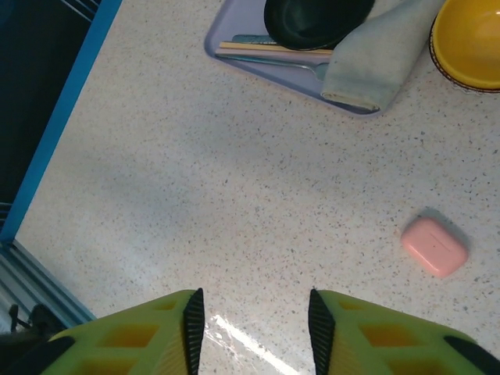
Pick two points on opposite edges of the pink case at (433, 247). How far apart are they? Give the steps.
Actual size ≈ 4.2 cm
Edges: (420, 262), (448, 232)
Size in pixels = sqrt((448 - 420)^2 + (262 - 232)^2) = 41 px
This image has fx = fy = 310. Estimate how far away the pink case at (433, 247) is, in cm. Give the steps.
Depth = focal length * actual size / size in pixels = 310 * 4.2 / 41 = 31.8 cm
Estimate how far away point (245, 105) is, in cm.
45.0
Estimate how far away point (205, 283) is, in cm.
43.0
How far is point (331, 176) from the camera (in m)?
0.385
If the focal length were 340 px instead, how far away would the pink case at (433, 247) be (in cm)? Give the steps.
Depth = focal length * actual size / size in pixels = 340 * 4.2 / 41 = 34.8 cm
